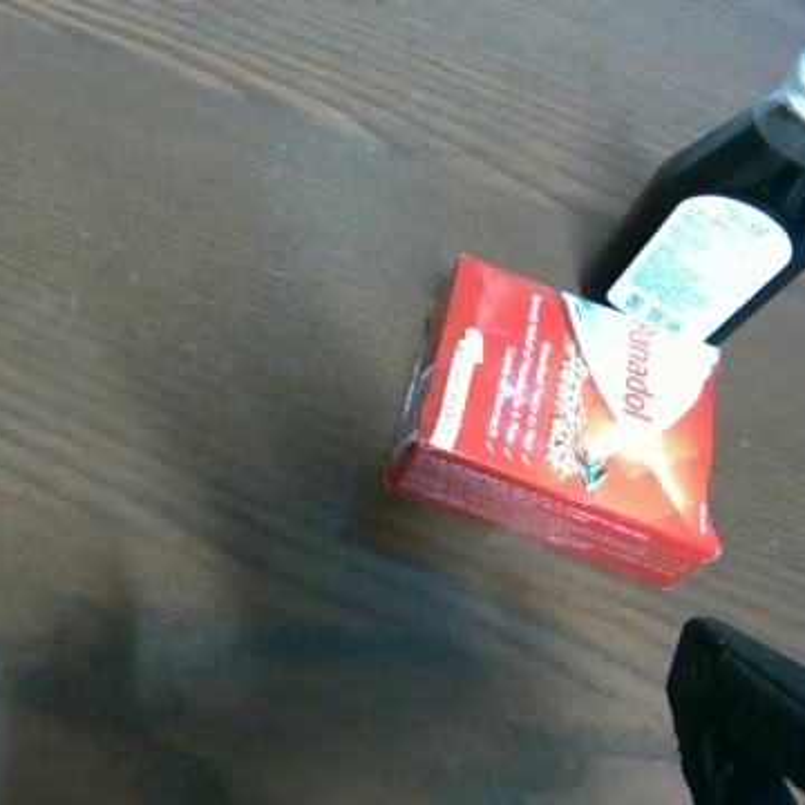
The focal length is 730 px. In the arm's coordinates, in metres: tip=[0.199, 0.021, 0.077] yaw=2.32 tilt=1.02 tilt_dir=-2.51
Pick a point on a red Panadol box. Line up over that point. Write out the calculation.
Red Panadol box: at (555, 437)
Spot straight below the gripper: (229, 743)
Error right in the picture ≈ 0.079 m
Error up in the picture ≈ 0.073 m
Picture right, in the arm's axes = (cos(yaw), sin(yaw)) = (cos(2.32), sin(2.32)) = (-0.681, 0.732)
Picture up, in the arm's axes = (-sin(yaw), cos(yaw)) = (-0.732, -0.681)
Move = error right * picture right + error up * picture up = 0.079 * (-0.681, 0.732) + 0.073 * (-0.732, -0.681) = (-0.107, 0.008) m
Goal = tip + move = (0.199, 0.021) + (-0.107, 0.008) = (0.092, 0.029) m
Distance to move = sqrt((-0.107)^2 + 0.008^2) = 0.107 m
Lined up before the move (within 0.02 m)? 0.107 >= 0.02, so no
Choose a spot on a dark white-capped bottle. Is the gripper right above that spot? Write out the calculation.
Dark white-capped bottle: at (723, 231)
Spot straight below the gripper: (229, 743)
Error right in the picture ≈ 0.129 m
Error up in the picture ≈ 0.133 m
Picture right, in the arm's axes = (cos(yaw), sin(yaw)) = (cos(2.32), sin(2.32)) = (-0.681, 0.732)
Picture up, in the arm's axes = (-sin(yaw), cos(yaw)) = (-0.732, -0.681)
Move = error right * picture right + error up * picture up = 0.129 * (-0.681, 0.732) + 0.133 * (-0.732, -0.681) = (-0.185, 0.004) m
Goal = tip + move = (0.199, 0.021) + (-0.185, 0.004) = (0.014, 0.025) m
Distance to move = sqrt((-0.185)^2 + 0.004^2) = 0.185 m
Lined up (within 0.02 m)? 0.185 >= 0.02, so no
